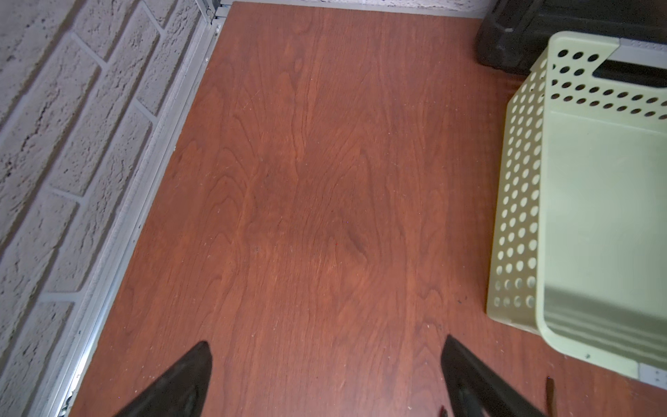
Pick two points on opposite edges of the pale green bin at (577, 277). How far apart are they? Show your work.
Actual size ≈ 29.9 cm
Edge pixels: (576, 33), (576, 357)
Size in pixels = 357 − 33 = 324 px
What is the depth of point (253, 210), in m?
0.302
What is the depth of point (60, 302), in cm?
28.8
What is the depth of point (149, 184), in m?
0.348
